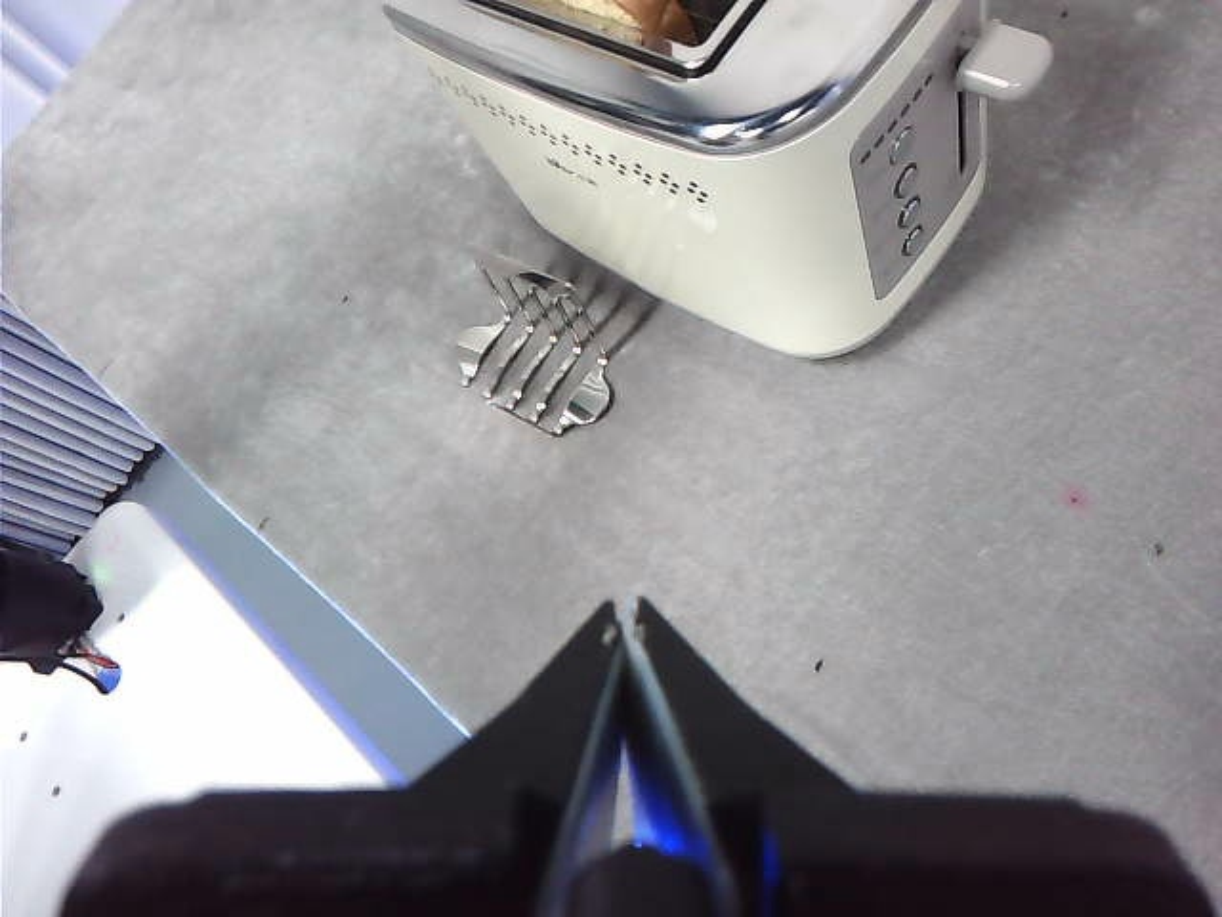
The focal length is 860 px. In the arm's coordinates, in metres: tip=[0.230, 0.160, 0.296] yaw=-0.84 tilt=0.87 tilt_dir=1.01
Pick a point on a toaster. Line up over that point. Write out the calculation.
Toaster: at (774, 170)
Going straight down, the gripper lands at: (825, 808)
Error right in the image ≈ 0.016 m (measured in the arm's xy plane; from this camera angle, the point appears left of the landing spot)
Error up in the image ≈ 0.192 m
Image right, in the arm's axes = (cos(yaw), sin(yaw)) = (cos(-0.84), sin(-0.84)) = (0.667, -0.745)
Image up, in the arm's axes = (-sin(yaw), cos(yaw)) = (0.745, 0.667)
Move = error right · image right + error up · image up = 0.016 · (0.667, -0.745) + 0.192 · (0.745, 0.667) = (0.154, 0.116) m
Goal = tip + move = (0.230, 0.160) + (0.154, 0.116) = (0.384, 0.276) m
Length of the move = √(0.154² + 0.116²) = 0.193 m
Lined up before the move (within 0.02 m)? 0.193 ≥ 0.02, so no
